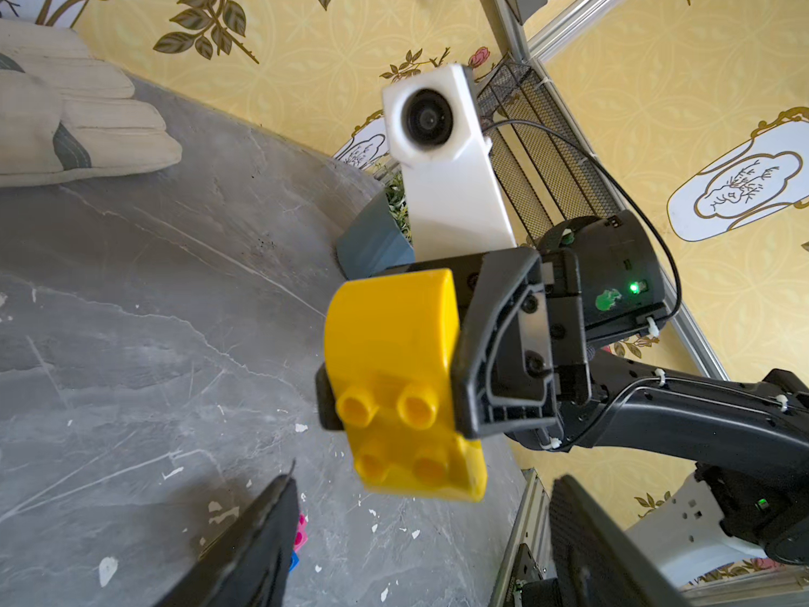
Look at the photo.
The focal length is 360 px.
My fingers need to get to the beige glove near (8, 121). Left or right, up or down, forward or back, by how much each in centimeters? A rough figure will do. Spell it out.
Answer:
Left: thirty centimetres, up: seven centimetres and forward: twenty-three centimetres.
